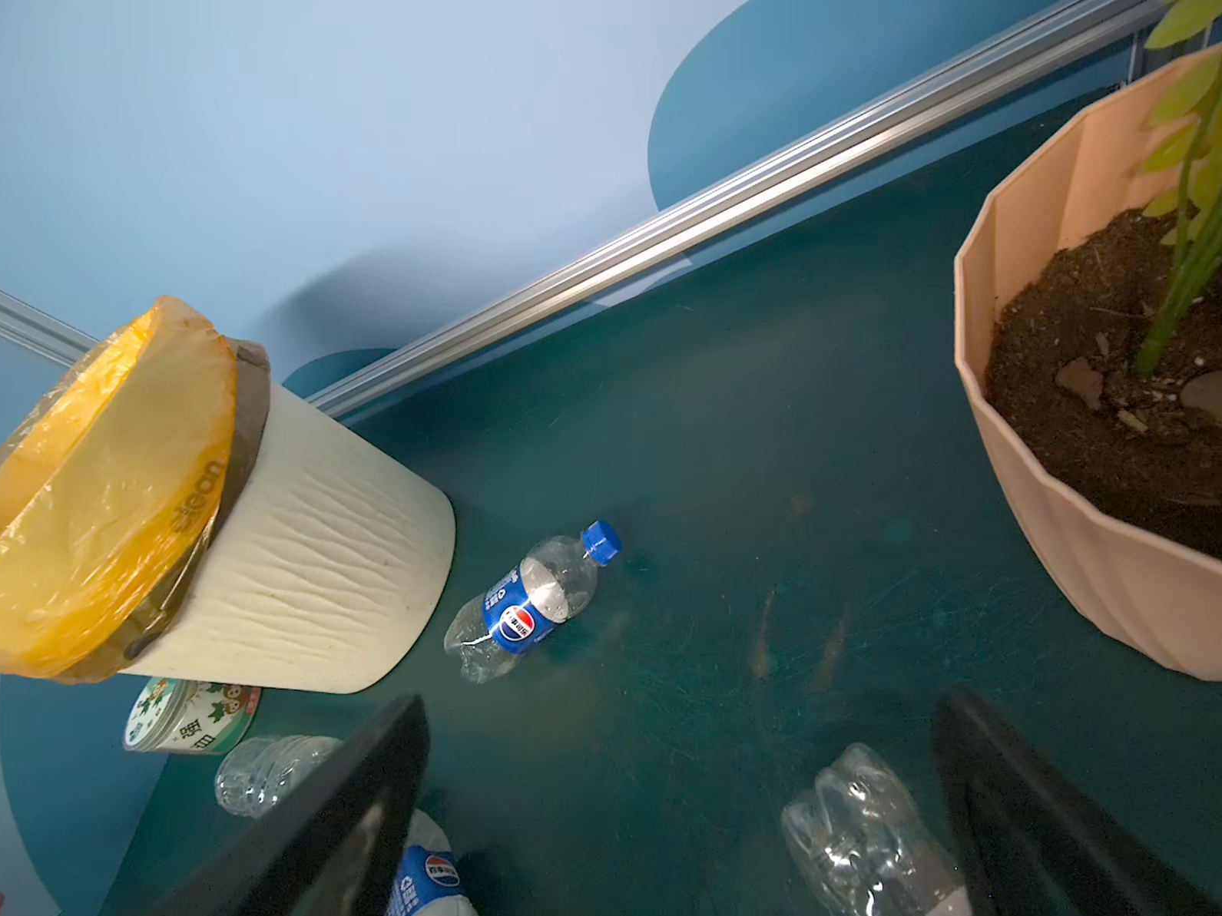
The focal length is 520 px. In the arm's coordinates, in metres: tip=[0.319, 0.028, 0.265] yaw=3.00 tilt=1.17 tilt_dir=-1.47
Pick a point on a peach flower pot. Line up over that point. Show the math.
Peach flower pot: at (1115, 559)
Going straight down, the gripper lands at: (880, 806)
Gap right in the picture: about 0.098 m
Gap up in the picture: about 0.051 m
Picture right, in the arm's axes = (cos(yaw), sin(yaw)) = (cos(3.00), sin(3.00)) = (-0.990, 0.141)
Picture up, in the arm's axes = (-sin(yaw), cos(yaw)) = (-0.141, -0.990)
Move = gap right * picture right + gap up * picture up = 0.098 * (-0.990, 0.141) + 0.051 * (-0.141, -0.990) = (-0.104, -0.037) m
New position = tip + move = (0.319, 0.028) + (-0.104, -0.037) = (0.215, -0.009) m
Distance to move = sqrt((-0.104)^2 + (-0.037)^2) = 0.110 m
Already lined up (within 0.02 m)? 0.110 >= 0.02, so no
